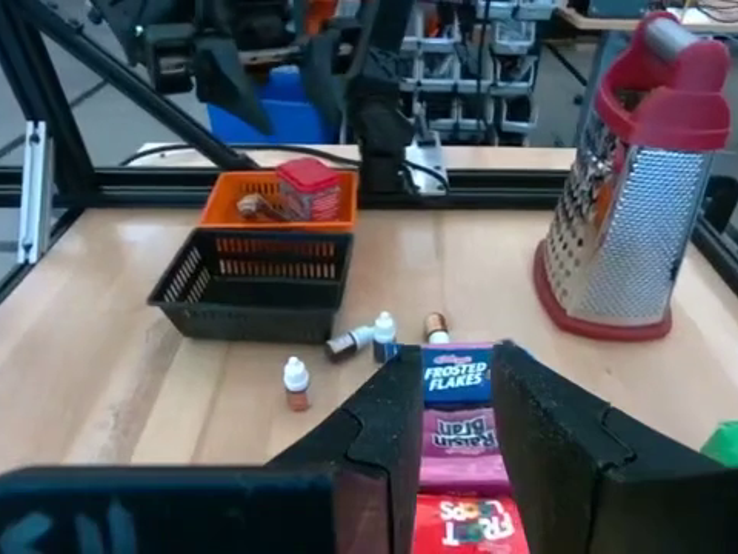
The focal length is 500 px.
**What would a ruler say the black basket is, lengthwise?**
Approximately 16.5cm

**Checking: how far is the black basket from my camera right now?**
Approximately 49.6cm

